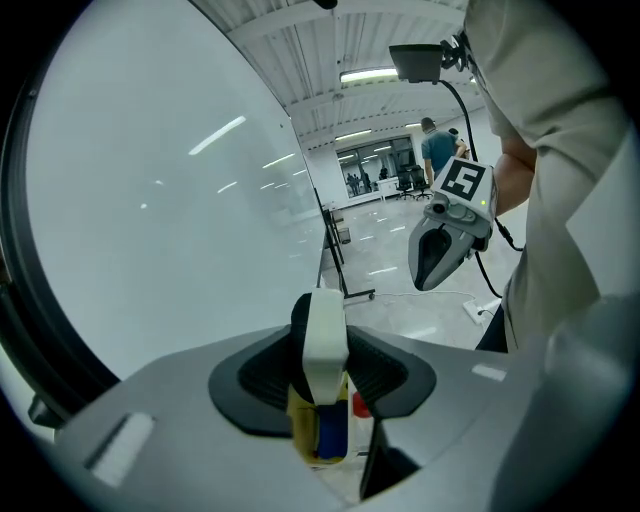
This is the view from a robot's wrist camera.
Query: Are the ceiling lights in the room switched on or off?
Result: Switched on.
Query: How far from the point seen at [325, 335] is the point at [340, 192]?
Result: 5019 mm
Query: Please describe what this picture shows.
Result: A gripper holds a white and black object beside a large whiteboard in a bright room, with another gripper device, a person's arm and people in the background also visible.
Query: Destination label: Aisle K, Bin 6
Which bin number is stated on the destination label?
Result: Bin 6.
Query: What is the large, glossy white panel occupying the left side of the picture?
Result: It is a whiteboard.
